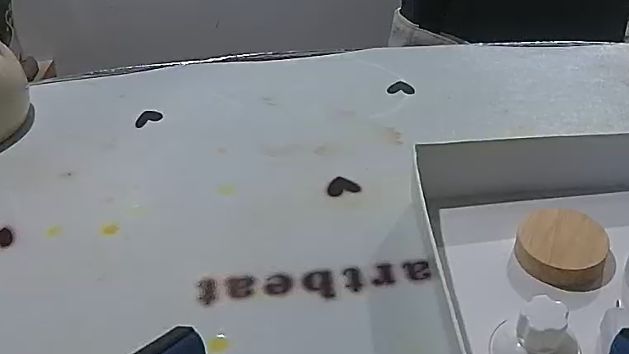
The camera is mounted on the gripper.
Which direction, left or right, would you tug the white rounded gadget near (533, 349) to get it farther from the middle of the image? Return JSON.
Answer: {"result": "right"}
In a per-half count of items, which half's total, right or left, does the white rounded gadget add to? Return JSON.
Answer: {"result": "right"}
